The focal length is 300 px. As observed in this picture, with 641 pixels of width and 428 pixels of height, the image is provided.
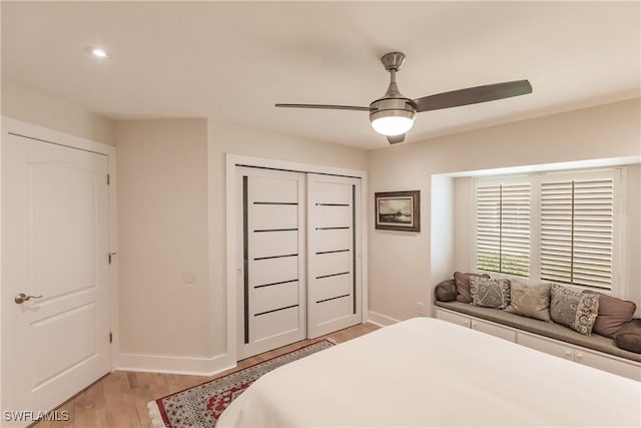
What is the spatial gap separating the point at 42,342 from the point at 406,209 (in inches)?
145

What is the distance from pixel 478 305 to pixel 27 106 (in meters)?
4.38

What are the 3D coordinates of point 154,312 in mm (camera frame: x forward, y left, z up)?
(2885, 1586, -939)

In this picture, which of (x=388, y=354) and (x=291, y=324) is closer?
(x=388, y=354)

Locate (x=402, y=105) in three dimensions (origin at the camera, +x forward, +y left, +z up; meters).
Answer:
(1.62, -0.44, 0.58)

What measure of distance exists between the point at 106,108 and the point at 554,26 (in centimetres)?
314

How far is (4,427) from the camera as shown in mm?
1995

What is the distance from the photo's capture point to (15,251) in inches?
81.4

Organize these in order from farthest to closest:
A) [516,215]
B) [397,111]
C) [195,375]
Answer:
[516,215] > [195,375] > [397,111]

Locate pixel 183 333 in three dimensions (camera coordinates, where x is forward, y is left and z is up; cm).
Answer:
(288, 130, -114)

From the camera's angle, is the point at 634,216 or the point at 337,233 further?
the point at 337,233

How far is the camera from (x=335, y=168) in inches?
153

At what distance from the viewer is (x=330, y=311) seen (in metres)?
3.94

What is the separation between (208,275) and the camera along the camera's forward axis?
112 inches

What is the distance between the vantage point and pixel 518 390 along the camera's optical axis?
60.6 inches

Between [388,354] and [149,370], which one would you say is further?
[149,370]

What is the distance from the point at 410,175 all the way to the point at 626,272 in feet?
7.26

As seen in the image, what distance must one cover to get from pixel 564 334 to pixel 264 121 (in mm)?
3302

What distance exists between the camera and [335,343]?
361 centimetres

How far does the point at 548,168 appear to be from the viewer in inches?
120

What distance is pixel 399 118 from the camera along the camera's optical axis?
1629 mm

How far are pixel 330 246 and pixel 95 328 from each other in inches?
100

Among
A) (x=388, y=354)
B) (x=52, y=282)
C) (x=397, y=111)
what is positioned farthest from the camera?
(x=52, y=282)
